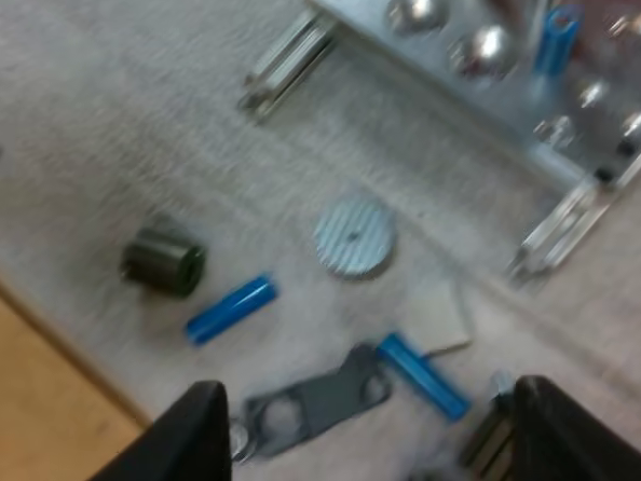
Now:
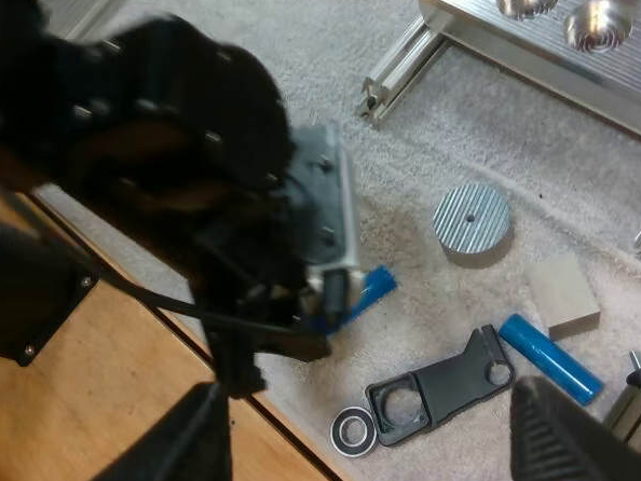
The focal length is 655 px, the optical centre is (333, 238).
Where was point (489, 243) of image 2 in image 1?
[370, 263]
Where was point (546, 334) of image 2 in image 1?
[420, 354]
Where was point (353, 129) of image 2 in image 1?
[234, 125]
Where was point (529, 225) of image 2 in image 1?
[408, 243]
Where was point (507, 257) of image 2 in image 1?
[386, 273]
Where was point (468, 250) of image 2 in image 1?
[350, 268]
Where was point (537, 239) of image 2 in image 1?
[415, 257]
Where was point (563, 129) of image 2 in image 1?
[445, 149]
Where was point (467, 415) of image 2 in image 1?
[344, 428]
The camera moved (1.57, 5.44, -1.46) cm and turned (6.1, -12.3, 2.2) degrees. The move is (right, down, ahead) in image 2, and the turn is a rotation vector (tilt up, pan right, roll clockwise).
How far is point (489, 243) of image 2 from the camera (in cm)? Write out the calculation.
Same point in image 1: (370, 263)
Lens distortion: small
Without the rotation = (370, 263) rotated by (-6.1, 12.3, -2.2) degrees = (519, 332)
Shift in y = 332 − 243 = 89 px
Pixels from centre = 332 − 238 = 94 px
Depth = (focal length × move down − pixels from centre × move ahead) / shift = (655 × 5.44 − 94 × (-1.46)) / 89 = (3563.2 − (-137.24)) / 89 = 3700.44 / 89 = 41.6 cm
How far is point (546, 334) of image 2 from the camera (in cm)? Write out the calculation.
Same point in image 1: (420, 354)
Lens distortion: small
Without the rotation = (420, 354) rotated by (-6.1, 12.3, -2.2) degrees = (580, 430)
Shift in y = 430 − 334 = 96 px
Pixels from centre = 430 − 238 = 192 px
Depth = (focal length × move down − pixels from centre × move ahead) / shift = (655 × 5.44 − 192 × (-1.46)) / 96 = (3563.2 − (-280.32)) / 96 = 3843.52 / 96 = 40.0 cm
